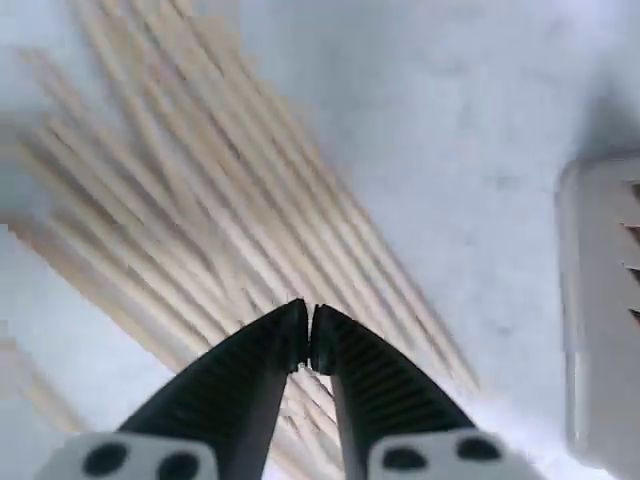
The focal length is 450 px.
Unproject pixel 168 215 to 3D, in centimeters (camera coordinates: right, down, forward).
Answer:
(-5.6, -0.9, 15.4)

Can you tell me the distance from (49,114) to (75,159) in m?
0.015

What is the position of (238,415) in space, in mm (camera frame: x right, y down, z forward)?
(-18, 34, 87)

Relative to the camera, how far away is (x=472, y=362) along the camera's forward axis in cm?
19.4

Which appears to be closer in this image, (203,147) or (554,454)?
(203,147)

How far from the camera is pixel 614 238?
179 millimetres

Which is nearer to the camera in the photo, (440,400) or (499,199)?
(440,400)

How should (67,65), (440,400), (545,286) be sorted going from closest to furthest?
(440,400)
(67,65)
(545,286)

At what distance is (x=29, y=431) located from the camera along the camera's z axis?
0.501 ft

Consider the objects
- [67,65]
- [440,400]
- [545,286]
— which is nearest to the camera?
[440,400]

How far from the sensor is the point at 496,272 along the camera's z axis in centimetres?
19.0

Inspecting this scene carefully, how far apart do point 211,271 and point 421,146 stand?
0.091 m

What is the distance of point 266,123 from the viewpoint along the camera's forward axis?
0.518ft

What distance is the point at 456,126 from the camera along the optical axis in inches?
6.91

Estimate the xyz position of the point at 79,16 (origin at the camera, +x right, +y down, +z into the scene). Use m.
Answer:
(-0.078, -0.069, 0.139)

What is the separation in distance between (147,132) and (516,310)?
16.2 cm

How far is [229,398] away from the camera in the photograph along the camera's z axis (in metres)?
0.092

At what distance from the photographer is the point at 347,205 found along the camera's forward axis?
0.557 feet

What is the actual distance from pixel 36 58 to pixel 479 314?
0.603 ft

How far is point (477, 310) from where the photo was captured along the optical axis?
0.625ft

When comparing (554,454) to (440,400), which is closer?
(440,400)

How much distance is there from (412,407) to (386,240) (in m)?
0.093

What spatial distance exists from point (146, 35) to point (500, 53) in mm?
128
